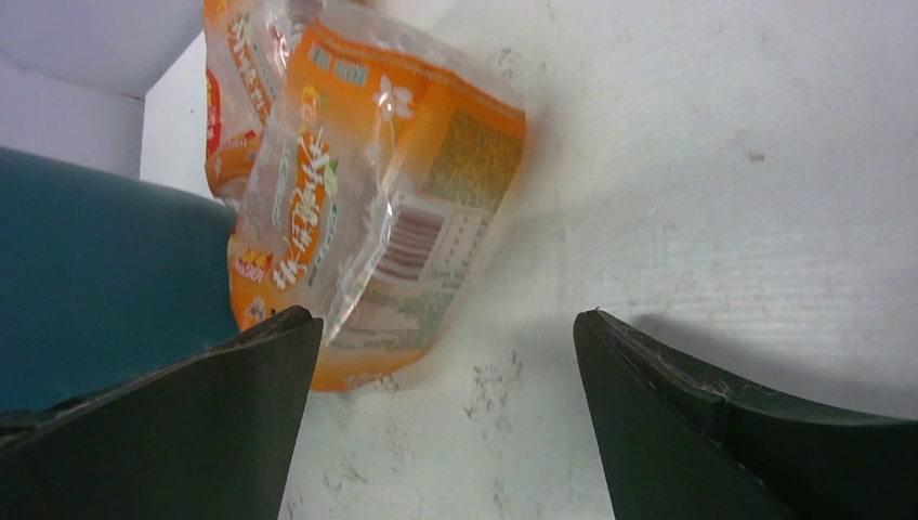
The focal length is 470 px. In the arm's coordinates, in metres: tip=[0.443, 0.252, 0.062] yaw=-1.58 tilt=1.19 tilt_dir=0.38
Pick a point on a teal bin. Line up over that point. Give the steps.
Teal bin: at (116, 300)
Spot straight below the gripper: (534, 320)
Gap right in the picture ≈ -0.164 m
Gap up in the picture ≈ 0.009 m
Picture right, in the arm's axes = (cos(yaw), sin(yaw)) = (cos(-1.58), sin(-1.58)) = (-0.009, -1.000)
Picture up, in the arm's axes = (-sin(yaw), cos(yaw)) = (1.000, -0.009)
Move = gap right × picture right + gap up × picture up = -0.164 × (-0.009, -1.000) + 0.009 × (1.000, -0.009) = (0.010, 0.164) m
New position = tip + move = (0.443, 0.252) + (0.010, 0.164) = (0.453, 0.416) m
Distance to move = √(0.010² + 0.164²) = 0.164 m
Lined up before moving (within 0.02 m)? 0.164 ≥ 0.02, so no
